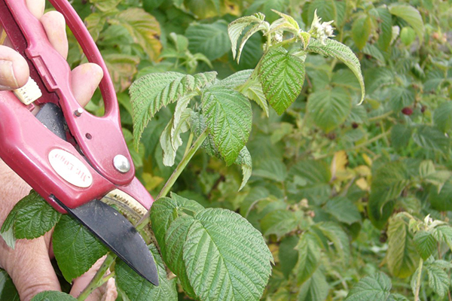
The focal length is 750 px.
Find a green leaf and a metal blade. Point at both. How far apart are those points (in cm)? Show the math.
Green leaf: pixel (161, 94), depth ≈ 38.1 cm
Metal blade: pixel (117, 236), depth ≈ 38.4 cm
Difference across the image ≈ 7.7 cm
Depth difference = 38.4 − 38.1 = 0.3 cm
Distance = √(difference across the image² + depth difference²) = √(7.7² + 0.3²) = 7.7 cm
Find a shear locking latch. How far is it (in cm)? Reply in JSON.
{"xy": [29, 92], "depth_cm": 38.6}
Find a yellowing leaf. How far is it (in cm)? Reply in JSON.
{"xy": [141, 29], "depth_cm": 67.6}
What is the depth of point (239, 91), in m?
0.387
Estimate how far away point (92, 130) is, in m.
0.413
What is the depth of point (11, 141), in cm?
36.6
